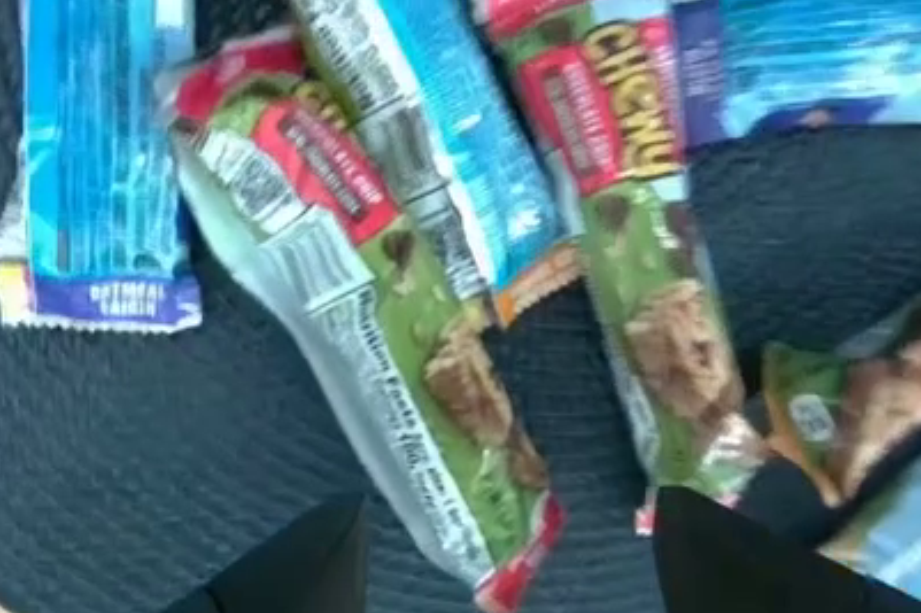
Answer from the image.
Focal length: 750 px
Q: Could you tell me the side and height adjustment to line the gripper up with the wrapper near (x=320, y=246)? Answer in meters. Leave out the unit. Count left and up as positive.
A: (+0.037, +0.032)
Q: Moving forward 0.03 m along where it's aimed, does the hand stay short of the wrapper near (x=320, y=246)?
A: Yes.
